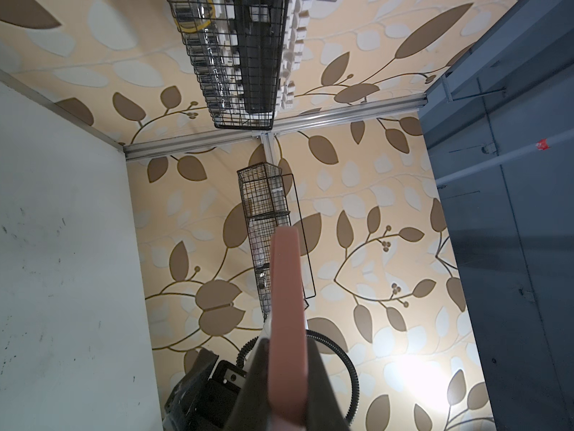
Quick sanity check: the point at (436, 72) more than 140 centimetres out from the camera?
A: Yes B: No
B
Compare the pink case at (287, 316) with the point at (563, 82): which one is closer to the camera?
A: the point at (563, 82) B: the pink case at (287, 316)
B
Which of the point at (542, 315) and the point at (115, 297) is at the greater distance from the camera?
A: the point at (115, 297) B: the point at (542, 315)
B
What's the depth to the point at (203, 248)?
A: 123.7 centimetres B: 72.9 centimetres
B
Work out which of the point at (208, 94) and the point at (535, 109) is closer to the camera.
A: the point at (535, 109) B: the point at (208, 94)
B
